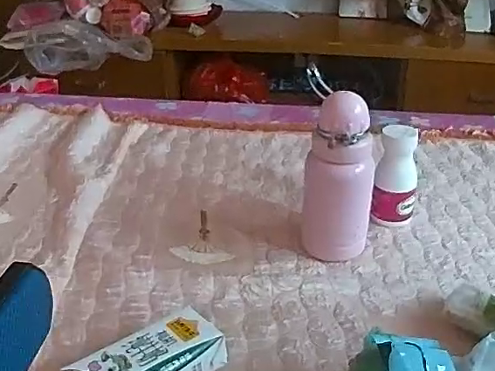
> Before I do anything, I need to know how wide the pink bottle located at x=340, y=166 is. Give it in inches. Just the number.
2.6
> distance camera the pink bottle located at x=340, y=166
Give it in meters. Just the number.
0.492
